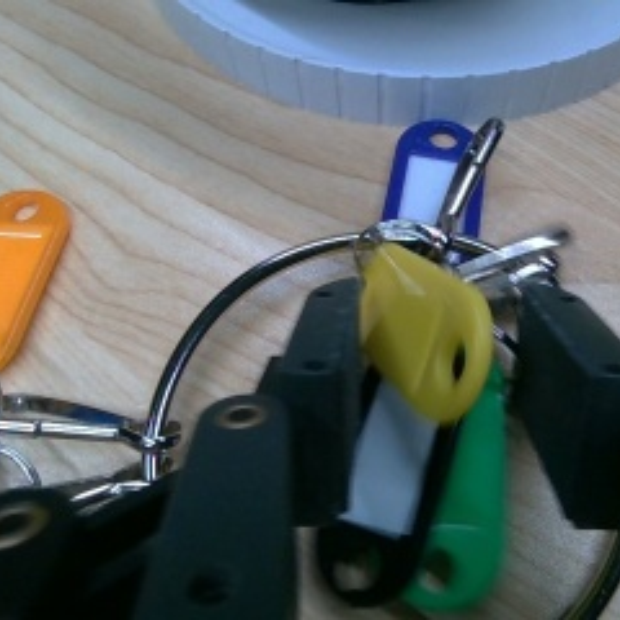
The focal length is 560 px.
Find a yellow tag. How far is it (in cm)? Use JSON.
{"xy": [427, 339], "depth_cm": 8.3}
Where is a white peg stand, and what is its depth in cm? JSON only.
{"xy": [401, 63], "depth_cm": 13.0}
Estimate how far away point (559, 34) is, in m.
0.14
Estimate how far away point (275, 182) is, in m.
0.13
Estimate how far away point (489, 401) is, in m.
0.09
